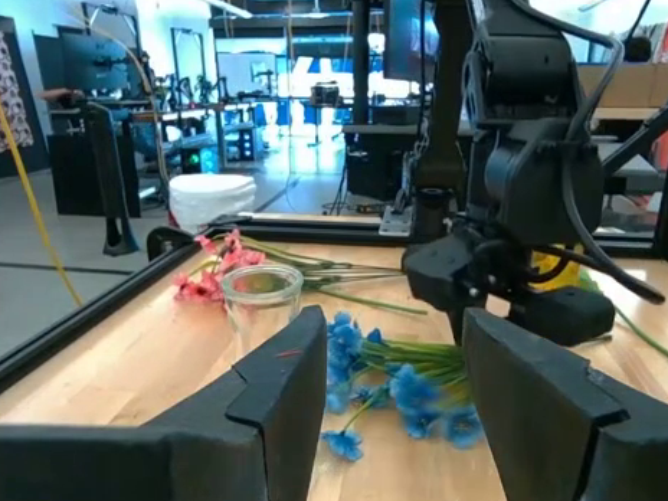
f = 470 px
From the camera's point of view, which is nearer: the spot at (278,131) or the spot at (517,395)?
Between the spot at (278,131) and the spot at (517,395), the one that comes first in depth is the spot at (517,395).

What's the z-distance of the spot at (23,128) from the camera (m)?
The spot at (23,128) lies at roughly 5.608 m from the camera.

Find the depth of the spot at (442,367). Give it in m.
The distance from the camera to the spot at (442,367) comes out to 0.385 m.

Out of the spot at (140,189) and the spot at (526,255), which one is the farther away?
Between the spot at (526,255) and the spot at (140,189), the one that lies farther from the camera is the spot at (140,189).

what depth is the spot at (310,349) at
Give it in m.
Along the camera's viewing axis, the spot at (310,349) is 0.084 m out.

